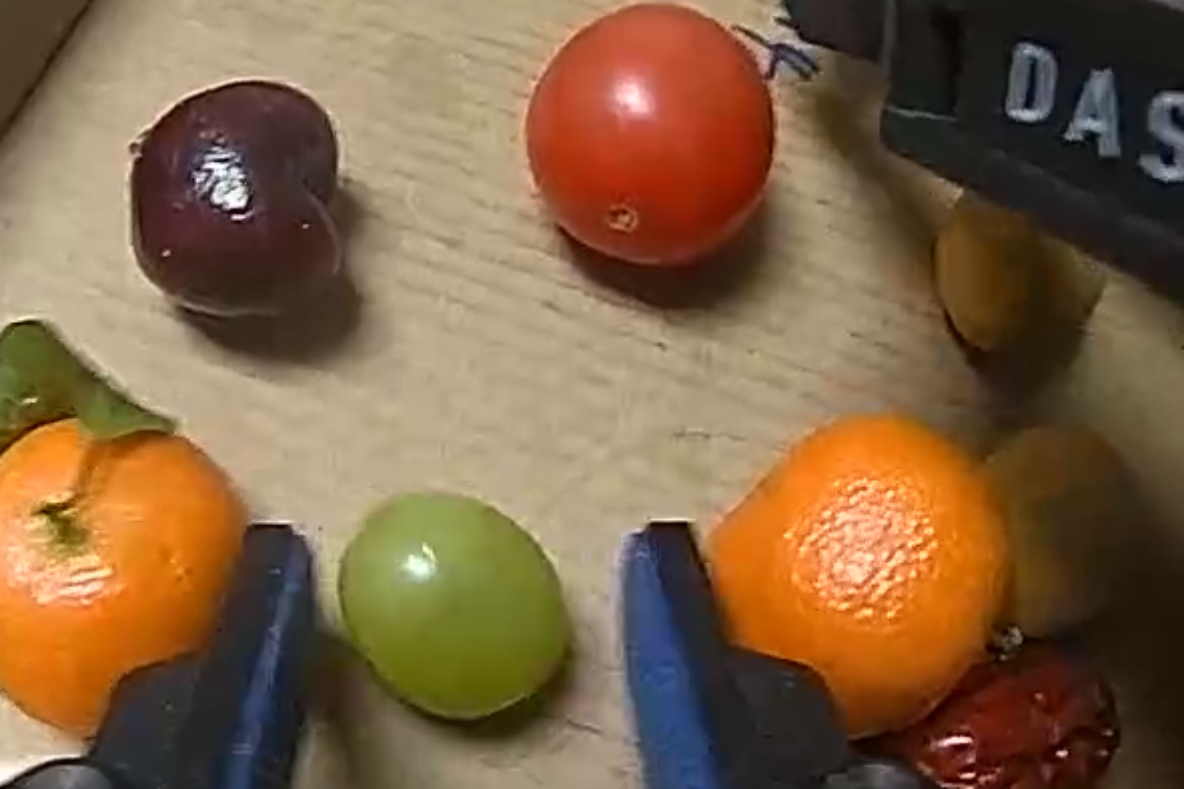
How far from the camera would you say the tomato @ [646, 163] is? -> around 147 millimetres
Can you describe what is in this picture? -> Two gripper fingers sit on either side of a green grape on a pale wood-grain surface, with two orange citrus fruits, a red tomato, a dark purple fruit and a wrinkled dark red item around it.
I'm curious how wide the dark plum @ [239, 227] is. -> around 25 millimetres
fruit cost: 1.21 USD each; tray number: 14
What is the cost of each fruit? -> Each fruit costs 1.21 USD.
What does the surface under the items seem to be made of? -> Light wood or wood-look board
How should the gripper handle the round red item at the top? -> Close on it gently and evenly, since squeezing too hard could split its skin.
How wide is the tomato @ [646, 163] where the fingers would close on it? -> around 32 millimetres
